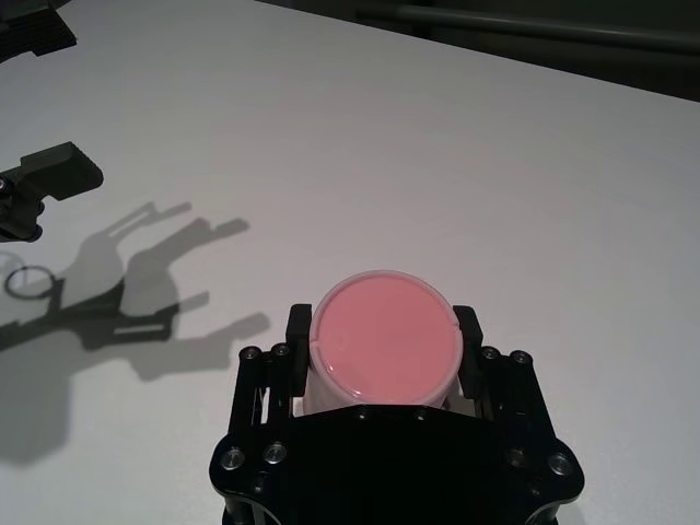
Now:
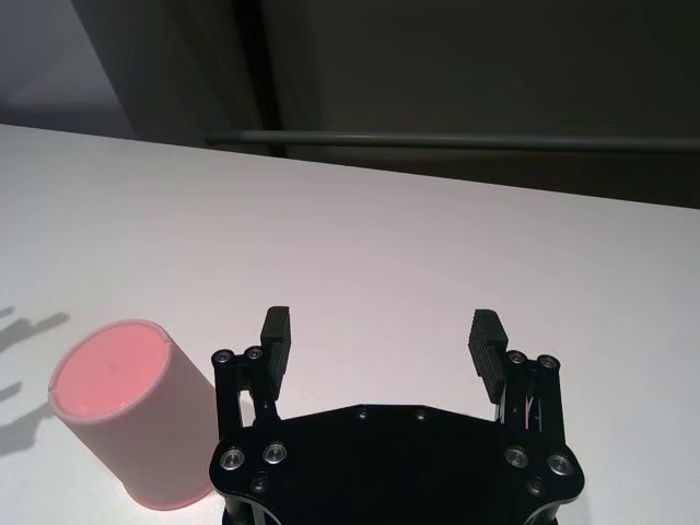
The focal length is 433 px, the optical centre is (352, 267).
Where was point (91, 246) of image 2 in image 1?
[262, 142]
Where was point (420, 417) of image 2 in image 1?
on the gripper
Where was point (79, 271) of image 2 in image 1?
[253, 172]
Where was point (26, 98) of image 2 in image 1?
out of view
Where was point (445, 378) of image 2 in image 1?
out of view
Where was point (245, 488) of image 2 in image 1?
on the gripper
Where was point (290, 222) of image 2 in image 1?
[498, 145]
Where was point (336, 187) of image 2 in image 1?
[556, 104]
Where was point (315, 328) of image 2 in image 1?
[539, 293]
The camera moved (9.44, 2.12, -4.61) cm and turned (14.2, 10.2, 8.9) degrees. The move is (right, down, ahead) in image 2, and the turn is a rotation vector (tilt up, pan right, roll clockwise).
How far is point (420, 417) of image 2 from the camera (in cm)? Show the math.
In image 1: it moves with the camera, so can't triangulate
Depth by eye ≈ 11.6 cm
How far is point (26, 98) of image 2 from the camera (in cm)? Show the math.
In image 1: out of view, so can't triangulate
Depth by eye ≈ 60.9 cm
